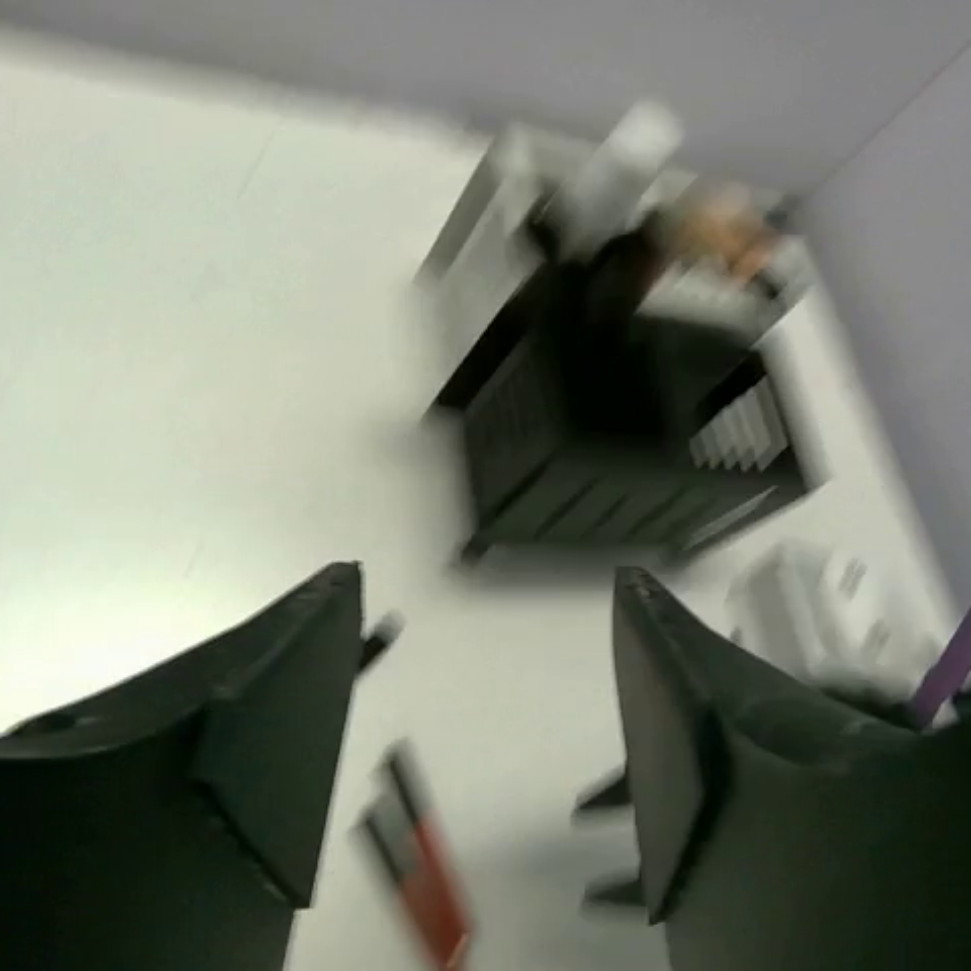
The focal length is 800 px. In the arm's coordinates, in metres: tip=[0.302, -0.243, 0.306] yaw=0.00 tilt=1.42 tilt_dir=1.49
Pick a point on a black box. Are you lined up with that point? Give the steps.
Black box: at (581, 454)
Going straight down, the gripper lands at: (209, 795)
Offset right in the picture ≈ 0.124 m
Offset up in the picture ≈ 0.150 m
Picture right, in the arm's axes = (cos(yaw), sin(yaw)) = (cos(0.00), sin(0.00)) = (1.000, 0.000)
Picture up, in the arm's axes = (-sin(yaw), cos(yaw)) = (0.000, 1.000)
Move = offset right × picture right + offset up × picture up = 0.124 × (1.000, 0.000) + 0.150 × (0.000, 1.000) = (0.124, 0.150) m
Goal = tip + move = (0.302, -0.243) + (0.124, 0.150) = (0.426, -0.093) m
Distance to move = √(0.124² + 0.150²) = 0.195 m
Lined up (within 0.02 m)? 0.195 ≥ 0.02, so no
